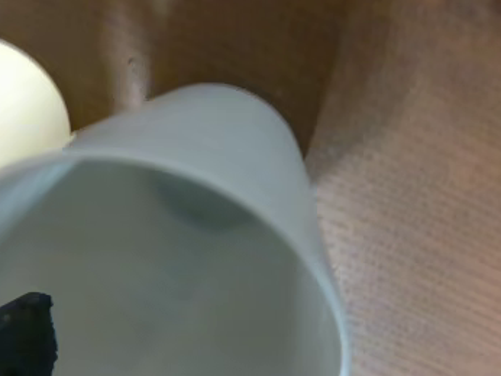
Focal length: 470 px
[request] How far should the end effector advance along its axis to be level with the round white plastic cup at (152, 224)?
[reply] 5.8 cm
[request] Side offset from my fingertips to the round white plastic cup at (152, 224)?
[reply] 4.0 cm to the left
